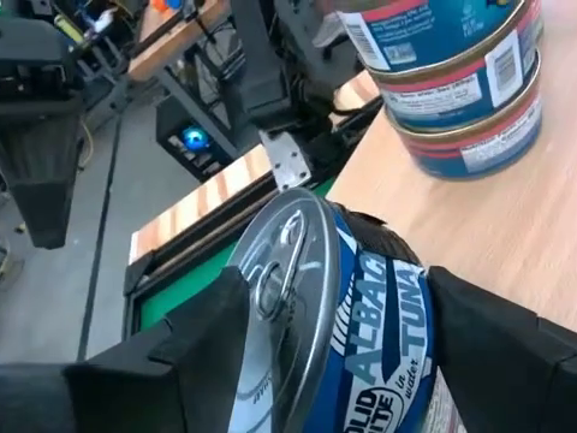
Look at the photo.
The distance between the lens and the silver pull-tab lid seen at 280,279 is 10.3 centimetres.
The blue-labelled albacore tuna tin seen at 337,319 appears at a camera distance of 8.3 centimetres.
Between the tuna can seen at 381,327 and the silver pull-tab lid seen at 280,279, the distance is 3.0 centimetres.
